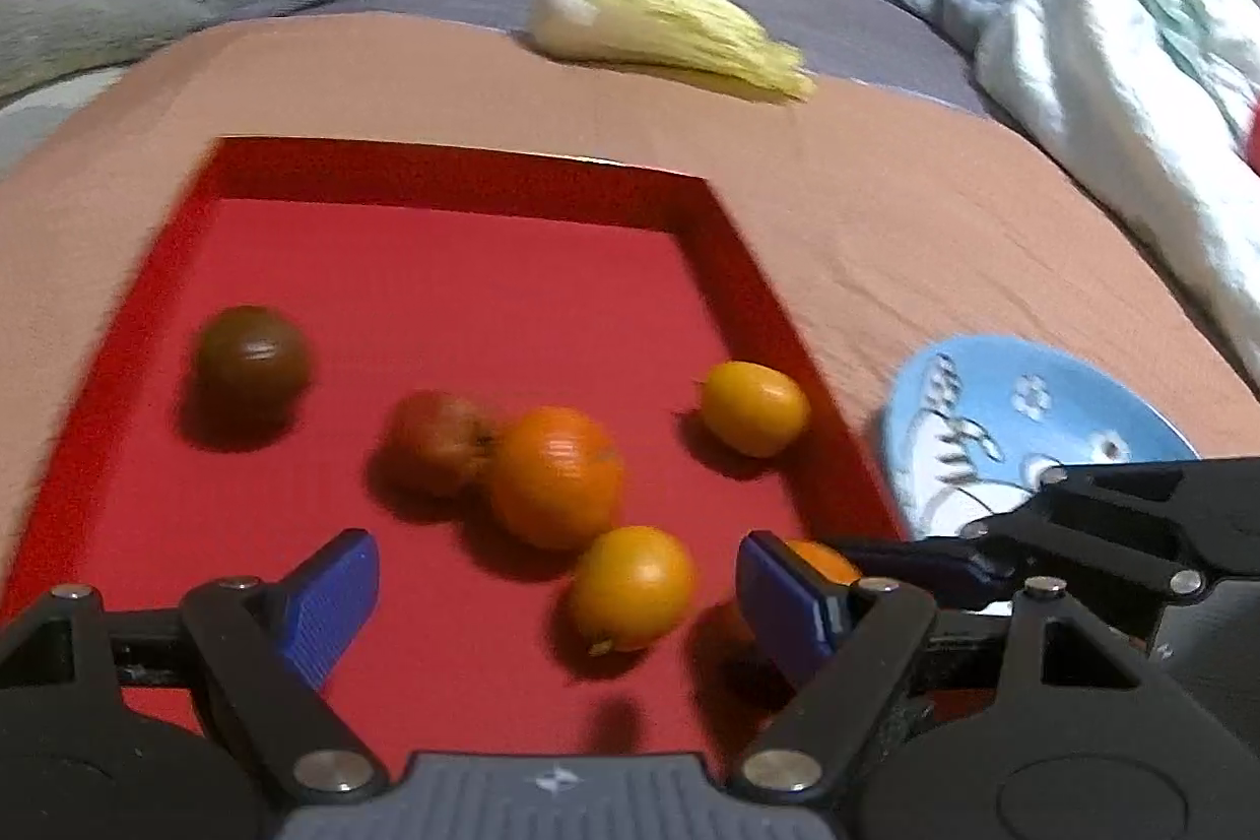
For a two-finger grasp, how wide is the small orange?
roughly 36 millimetres
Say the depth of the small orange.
I'd estimate 185 millimetres.
